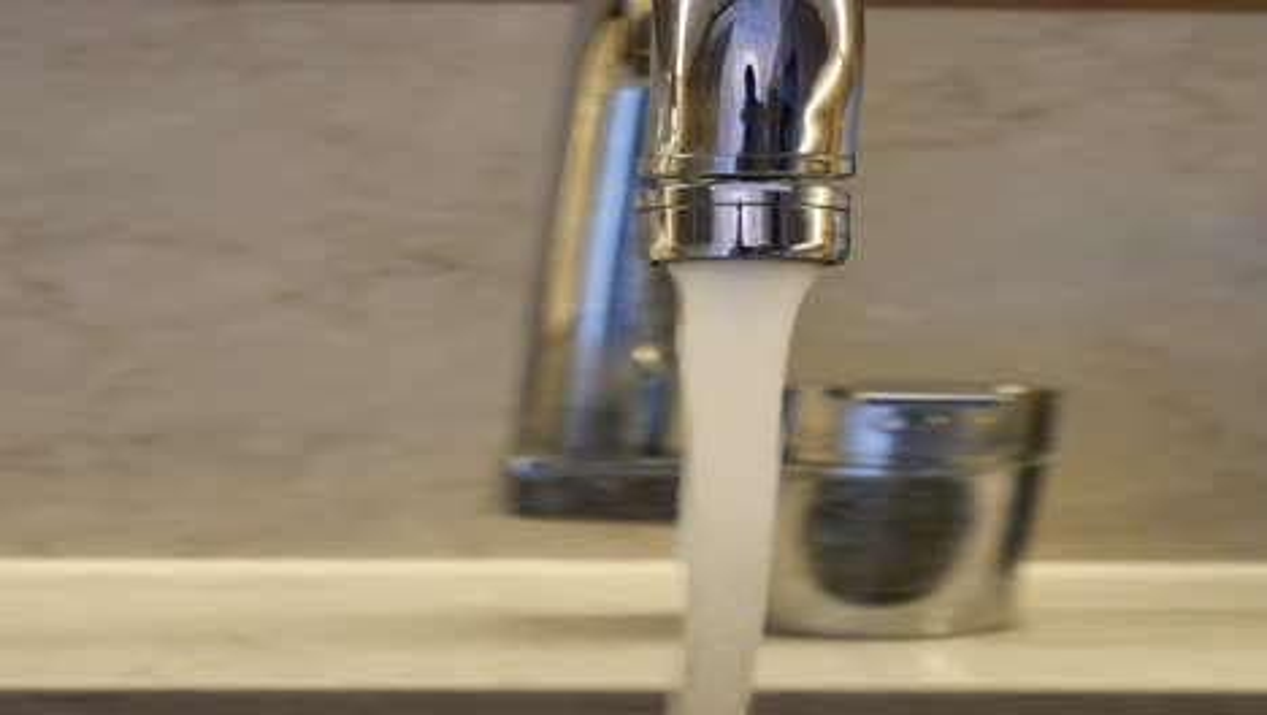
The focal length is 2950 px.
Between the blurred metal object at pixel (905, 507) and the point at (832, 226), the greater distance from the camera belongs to the blurred metal object at pixel (905, 507).
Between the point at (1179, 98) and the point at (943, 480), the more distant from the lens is the point at (1179, 98).
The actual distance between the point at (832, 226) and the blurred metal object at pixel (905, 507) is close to 10 centimetres.
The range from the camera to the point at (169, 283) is 57 centimetres.
